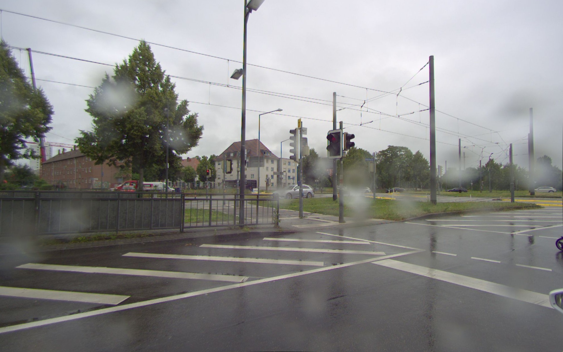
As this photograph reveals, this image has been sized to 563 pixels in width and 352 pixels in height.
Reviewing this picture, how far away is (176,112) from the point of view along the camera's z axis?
29.1 metres

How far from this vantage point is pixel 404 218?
1077 centimetres

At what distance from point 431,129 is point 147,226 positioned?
16.0 metres

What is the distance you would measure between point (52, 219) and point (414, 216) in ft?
36.4

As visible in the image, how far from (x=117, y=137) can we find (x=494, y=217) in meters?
27.7

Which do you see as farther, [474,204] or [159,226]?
[474,204]

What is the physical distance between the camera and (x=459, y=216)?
1113 centimetres

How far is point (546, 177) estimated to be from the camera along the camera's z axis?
7322 cm

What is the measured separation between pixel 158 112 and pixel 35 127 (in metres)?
9.52

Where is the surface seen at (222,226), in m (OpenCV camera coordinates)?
(-1.71, 1.29, 8.11)

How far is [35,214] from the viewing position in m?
5.80

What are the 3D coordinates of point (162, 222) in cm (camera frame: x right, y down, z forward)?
(-298, 105, 708)

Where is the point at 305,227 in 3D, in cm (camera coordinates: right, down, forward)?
(64, 142, 858)

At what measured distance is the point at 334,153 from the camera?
10.3m

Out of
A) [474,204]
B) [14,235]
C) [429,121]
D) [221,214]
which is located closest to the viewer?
[14,235]

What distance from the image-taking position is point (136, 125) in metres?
24.6

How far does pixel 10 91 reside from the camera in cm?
2188

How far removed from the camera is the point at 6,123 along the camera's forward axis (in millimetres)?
24346

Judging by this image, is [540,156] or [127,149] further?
[540,156]

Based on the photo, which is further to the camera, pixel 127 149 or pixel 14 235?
pixel 127 149

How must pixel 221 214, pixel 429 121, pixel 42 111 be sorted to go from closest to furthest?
pixel 221 214 < pixel 429 121 < pixel 42 111

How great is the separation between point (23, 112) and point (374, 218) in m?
27.8

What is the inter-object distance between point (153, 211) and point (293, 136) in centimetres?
673
